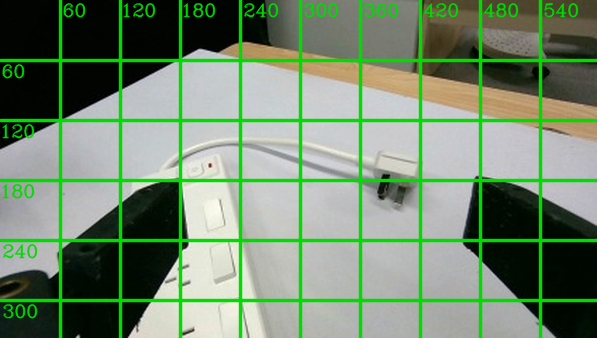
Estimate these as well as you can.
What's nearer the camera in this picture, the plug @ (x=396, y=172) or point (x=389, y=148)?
the plug @ (x=396, y=172)
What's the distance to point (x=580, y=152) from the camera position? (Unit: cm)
26.4cm
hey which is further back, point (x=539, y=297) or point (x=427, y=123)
point (x=427, y=123)
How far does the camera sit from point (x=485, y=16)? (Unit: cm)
118.1cm
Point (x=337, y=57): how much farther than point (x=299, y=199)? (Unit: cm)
123.0cm
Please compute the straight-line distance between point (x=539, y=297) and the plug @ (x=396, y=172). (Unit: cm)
16.7cm
